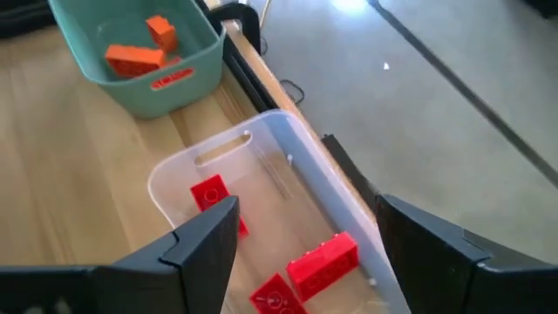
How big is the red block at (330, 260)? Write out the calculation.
Physical size ≈ 6.4 cm
Opposite edges: (293, 284), (355, 246)
Apparent size = √((355 - 293)² + (284 - 246)²) = 73 px
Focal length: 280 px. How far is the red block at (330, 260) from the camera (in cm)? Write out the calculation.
Distance = focal length × physical size / apparent size = 280 × 6.4 / 73 = 24.5 cm
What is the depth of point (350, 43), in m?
1.574
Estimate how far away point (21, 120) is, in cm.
31.6
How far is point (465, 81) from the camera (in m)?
1.538
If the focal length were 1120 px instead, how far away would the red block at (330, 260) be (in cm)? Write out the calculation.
Distance = focal length × physical size / apparent size = 1120 × 6.4 / 73 = 98.2 cm
